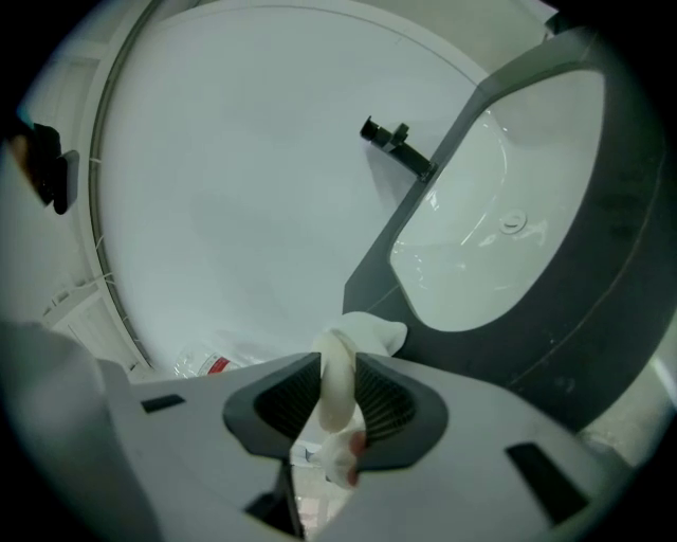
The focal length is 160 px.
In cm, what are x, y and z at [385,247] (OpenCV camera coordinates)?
(10.7, -5.4, 35.9)

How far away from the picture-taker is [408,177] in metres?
0.36

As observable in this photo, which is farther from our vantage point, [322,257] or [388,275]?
[322,257]

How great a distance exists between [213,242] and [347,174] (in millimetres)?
507

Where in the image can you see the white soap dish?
[378,332]

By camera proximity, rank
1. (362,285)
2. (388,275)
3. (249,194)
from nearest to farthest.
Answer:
(388,275) < (362,285) < (249,194)

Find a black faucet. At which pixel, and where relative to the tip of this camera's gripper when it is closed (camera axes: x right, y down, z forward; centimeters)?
(397,144), offset (10.1, -25.7, 10.4)

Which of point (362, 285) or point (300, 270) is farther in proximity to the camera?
point (300, 270)

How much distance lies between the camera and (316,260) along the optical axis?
0.49 metres

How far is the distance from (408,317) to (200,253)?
28.03 inches

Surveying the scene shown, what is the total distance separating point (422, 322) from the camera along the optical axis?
6.01 inches

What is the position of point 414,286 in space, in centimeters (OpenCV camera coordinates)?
(10.6, 2.2, 21.3)

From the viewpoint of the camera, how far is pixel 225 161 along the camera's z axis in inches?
14.35

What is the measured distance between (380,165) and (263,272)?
48.3 cm

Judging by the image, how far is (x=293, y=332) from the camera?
633 mm

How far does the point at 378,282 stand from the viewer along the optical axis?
0.981 feet

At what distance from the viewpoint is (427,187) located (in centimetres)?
29.5

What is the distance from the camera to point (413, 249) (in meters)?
0.32

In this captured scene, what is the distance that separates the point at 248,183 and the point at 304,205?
185 millimetres
